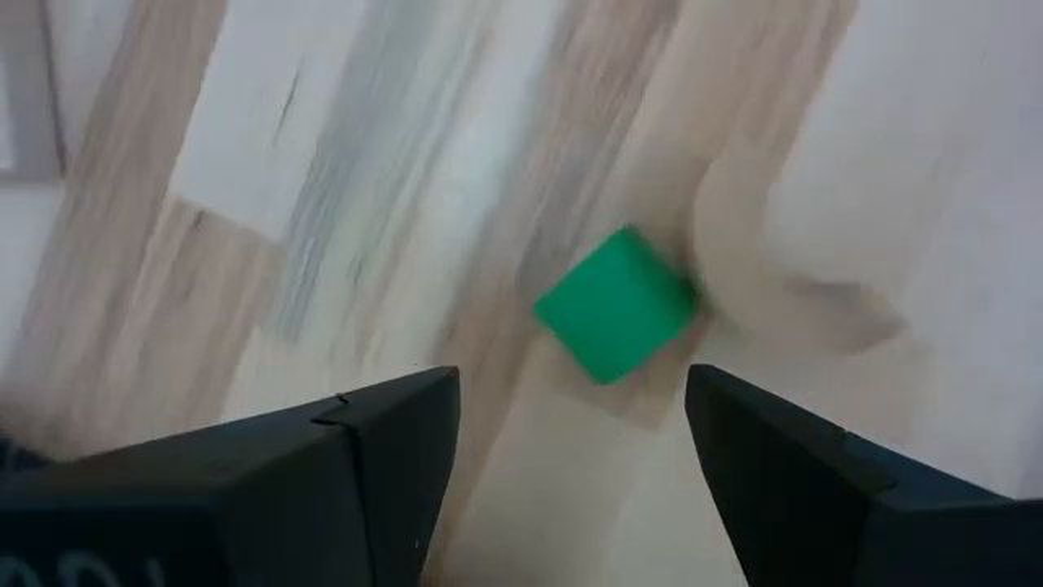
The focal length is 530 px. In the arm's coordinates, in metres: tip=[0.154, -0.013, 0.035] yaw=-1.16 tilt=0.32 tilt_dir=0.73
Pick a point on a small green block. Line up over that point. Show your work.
Small green block: at (616, 307)
Where the gripper would land: (577, 362)
Gap right in the picture ~ 0.010 m
Gap up in the picture ~ 0.016 m
Picture right, in the arm's axes = (cos(yaw), sin(yaw)) = (cos(-1.16), sin(-1.16)) = (0.399, -0.917)
Picture up, in the arm's axes = (-sin(yaw), cos(yaw)) = (0.917, 0.399)
Move = gap right * picture right + gap up * picture up = 0.010 * (0.399, -0.917) + 0.016 * (0.917, 0.399) = (0.019, -0.003) m
Target = tip + move = (0.154, -0.013) + (0.019, -0.003) = (0.173, -0.016) m
Distance to move = sqrt(0.019**2 + (-0.003)**2) = 0.019 m
Lined up already (within 0.02 m)? 0.019 < 0.02, so yes
